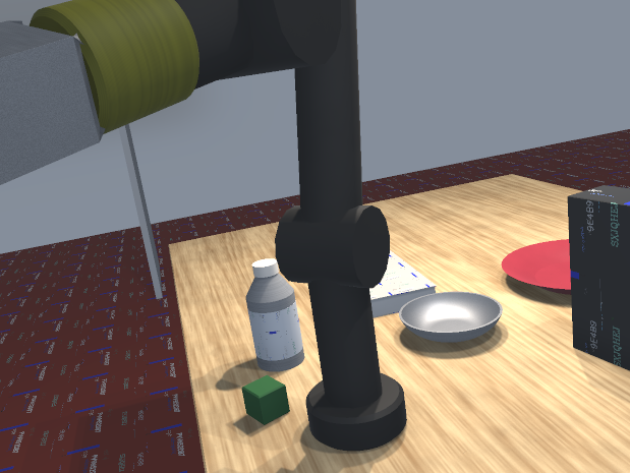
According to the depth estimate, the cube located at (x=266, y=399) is 64 cm from the camera.
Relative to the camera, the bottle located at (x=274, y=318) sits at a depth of 73 cm.
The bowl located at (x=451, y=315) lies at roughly 83 cm from the camera.
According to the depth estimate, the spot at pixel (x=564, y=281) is 89 cm from the camera.
